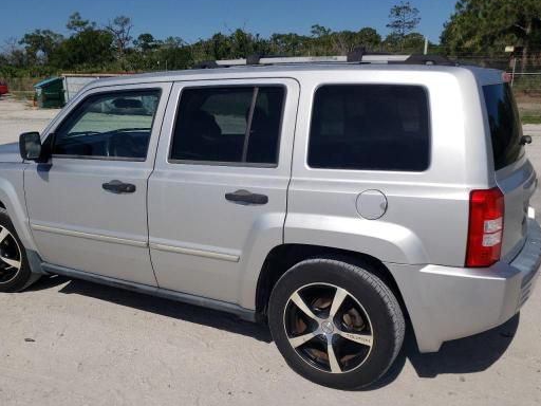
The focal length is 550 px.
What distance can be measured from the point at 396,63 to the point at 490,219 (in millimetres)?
1057

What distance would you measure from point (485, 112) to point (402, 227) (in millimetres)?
727

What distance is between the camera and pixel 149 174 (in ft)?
11.9

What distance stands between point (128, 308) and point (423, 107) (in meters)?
2.77

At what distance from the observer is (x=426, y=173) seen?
286 cm

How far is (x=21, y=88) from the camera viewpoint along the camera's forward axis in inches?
2006

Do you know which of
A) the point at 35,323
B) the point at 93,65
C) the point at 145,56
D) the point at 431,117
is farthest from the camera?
the point at 93,65

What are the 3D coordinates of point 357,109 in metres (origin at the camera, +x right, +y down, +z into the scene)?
(0.48, -0.52, 3.09)

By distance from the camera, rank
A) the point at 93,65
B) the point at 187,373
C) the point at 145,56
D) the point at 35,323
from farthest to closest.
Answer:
the point at 93,65 > the point at 145,56 > the point at 35,323 > the point at 187,373

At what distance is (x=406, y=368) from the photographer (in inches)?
137

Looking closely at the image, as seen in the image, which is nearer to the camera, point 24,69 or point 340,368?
point 340,368

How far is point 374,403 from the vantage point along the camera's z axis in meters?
3.13

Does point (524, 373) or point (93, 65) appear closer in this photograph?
point (524, 373)

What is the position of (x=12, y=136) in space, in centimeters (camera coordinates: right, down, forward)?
(-751, -192, 1590)

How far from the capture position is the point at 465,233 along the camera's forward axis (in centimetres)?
277

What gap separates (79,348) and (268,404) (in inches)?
56.9

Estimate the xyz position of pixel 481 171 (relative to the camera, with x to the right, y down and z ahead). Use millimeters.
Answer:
(1046, -154, 2784)

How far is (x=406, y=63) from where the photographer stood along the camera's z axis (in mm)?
3261

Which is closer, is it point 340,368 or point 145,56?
point 340,368

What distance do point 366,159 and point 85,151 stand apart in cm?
214

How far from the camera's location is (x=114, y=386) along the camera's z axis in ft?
10.7

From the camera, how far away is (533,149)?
513 inches

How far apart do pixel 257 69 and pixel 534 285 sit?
6.90 ft
